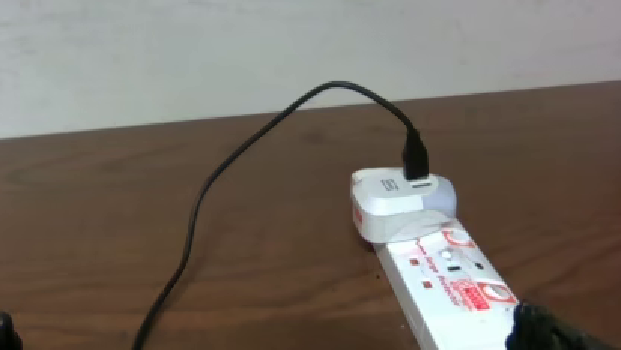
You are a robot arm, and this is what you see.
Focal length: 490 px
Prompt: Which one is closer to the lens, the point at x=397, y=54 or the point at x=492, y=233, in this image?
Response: The point at x=492, y=233

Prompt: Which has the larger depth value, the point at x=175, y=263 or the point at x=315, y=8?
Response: The point at x=315, y=8

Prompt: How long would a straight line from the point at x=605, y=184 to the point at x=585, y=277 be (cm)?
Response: 14 cm

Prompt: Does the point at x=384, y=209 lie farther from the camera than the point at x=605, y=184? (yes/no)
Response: No

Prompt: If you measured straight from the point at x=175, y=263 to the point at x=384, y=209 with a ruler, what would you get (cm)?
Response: 16 cm

